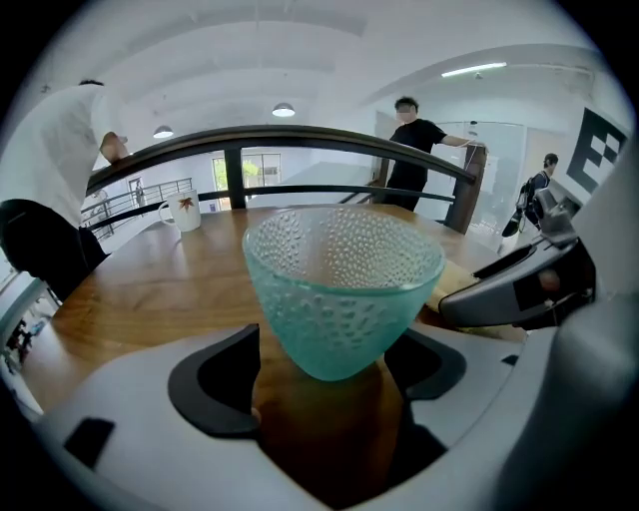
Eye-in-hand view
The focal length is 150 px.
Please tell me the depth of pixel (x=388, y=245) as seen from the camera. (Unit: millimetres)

111

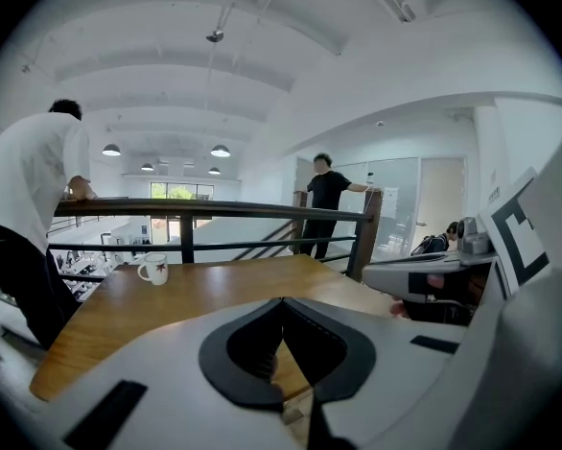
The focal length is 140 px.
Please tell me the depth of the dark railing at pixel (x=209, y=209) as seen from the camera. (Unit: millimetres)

637

